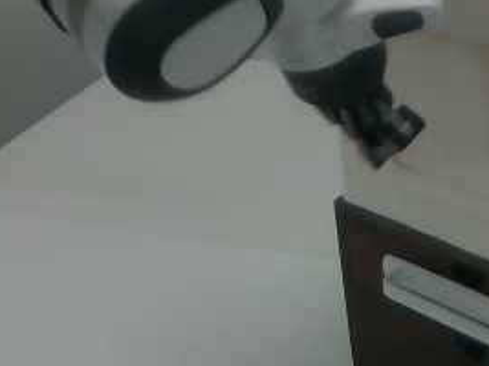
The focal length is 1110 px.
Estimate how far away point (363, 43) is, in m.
0.720
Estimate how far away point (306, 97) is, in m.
0.783
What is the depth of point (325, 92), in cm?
76.6
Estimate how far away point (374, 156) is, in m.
0.890
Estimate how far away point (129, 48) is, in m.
0.623
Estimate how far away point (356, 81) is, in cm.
76.2
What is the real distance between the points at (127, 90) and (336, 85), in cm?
16.8
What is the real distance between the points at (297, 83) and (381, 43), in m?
0.064
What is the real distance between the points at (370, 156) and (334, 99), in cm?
12.3
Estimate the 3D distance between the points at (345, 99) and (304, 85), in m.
0.031
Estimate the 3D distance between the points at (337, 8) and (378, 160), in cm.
22.2
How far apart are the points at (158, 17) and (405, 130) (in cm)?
24.8
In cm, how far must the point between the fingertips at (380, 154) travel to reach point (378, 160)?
1.4
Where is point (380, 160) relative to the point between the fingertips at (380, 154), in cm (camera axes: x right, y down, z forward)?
-0.1, 0.6, -1.4
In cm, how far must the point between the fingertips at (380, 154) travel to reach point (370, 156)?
2.2
